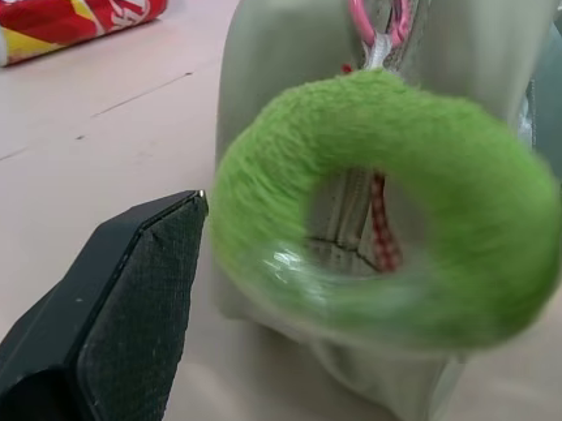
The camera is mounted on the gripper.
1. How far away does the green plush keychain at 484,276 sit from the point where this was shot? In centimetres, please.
The depth is 8.6 centimetres.
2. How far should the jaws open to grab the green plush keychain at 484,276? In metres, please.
Looks like 0.066 metres.
